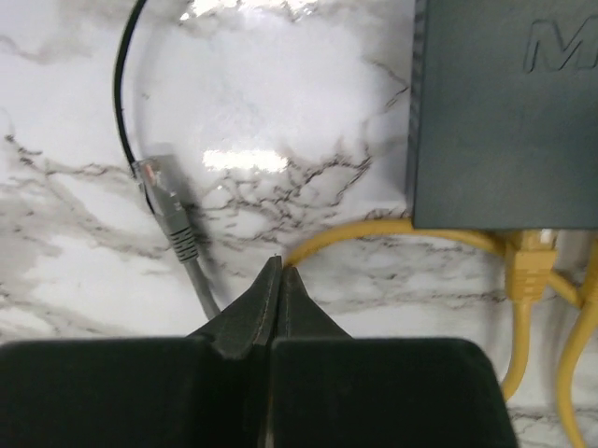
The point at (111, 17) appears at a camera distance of 0.122 m.
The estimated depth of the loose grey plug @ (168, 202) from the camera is 0.140 m.
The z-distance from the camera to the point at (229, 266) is 0.164 m.
